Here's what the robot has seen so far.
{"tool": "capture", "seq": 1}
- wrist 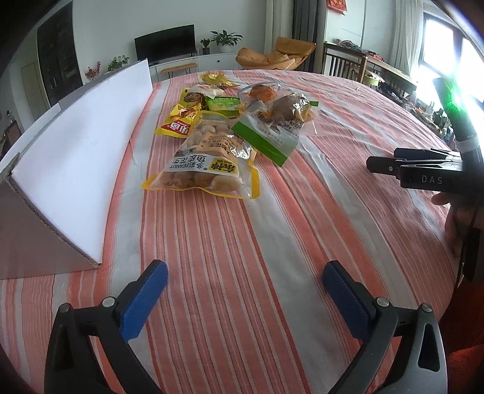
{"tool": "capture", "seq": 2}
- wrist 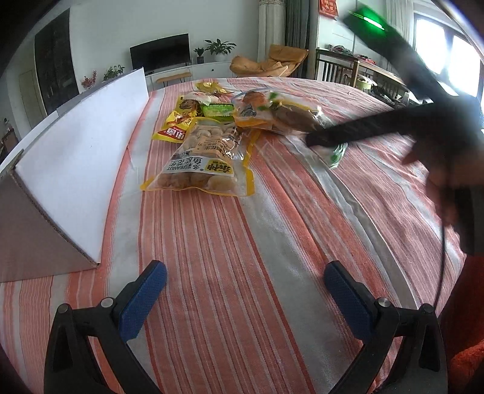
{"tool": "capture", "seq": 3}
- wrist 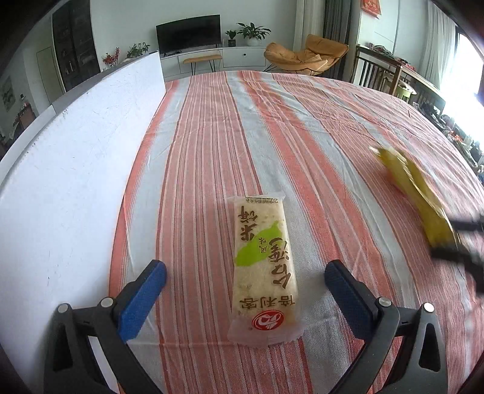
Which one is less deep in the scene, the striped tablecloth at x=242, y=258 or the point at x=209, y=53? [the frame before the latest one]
Between the striped tablecloth at x=242, y=258 and the point at x=209, y=53, the one more in the foreground is the striped tablecloth at x=242, y=258.
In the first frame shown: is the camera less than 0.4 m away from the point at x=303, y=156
yes
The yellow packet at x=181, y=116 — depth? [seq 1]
In camera coordinates, the yellow packet at x=181, y=116 has a depth of 0.208 m.
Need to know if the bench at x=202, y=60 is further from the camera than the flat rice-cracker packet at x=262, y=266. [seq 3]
yes
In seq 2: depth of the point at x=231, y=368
The depth of the point at x=231, y=368 is 0.073 m.
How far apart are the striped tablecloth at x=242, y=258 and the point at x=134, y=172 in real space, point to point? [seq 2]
Straight-line distance, the striped tablecloth at x=242, y=258 to the point at x=134, y=172: 0.156 m.
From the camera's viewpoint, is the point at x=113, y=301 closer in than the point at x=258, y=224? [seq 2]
yes
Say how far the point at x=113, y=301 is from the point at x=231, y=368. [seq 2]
In the real scene, the point at x=113, y=301 and the point at x=231, y=368 are separated by 0.069 m, point to point.
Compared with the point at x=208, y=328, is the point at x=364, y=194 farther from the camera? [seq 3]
yes
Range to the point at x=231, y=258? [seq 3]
From the lens, the point at x=231, y=258 is about 0.116 m away.
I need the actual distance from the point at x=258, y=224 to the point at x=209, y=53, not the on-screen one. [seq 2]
Going straight from the point at x=258, y=224 to the point at x=209, y=53 covers 2.921 m.
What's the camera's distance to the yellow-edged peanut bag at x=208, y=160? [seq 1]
Measured from the camera, the yellow-edged peanut bag at x=208, y=160 is 0.144 m away.
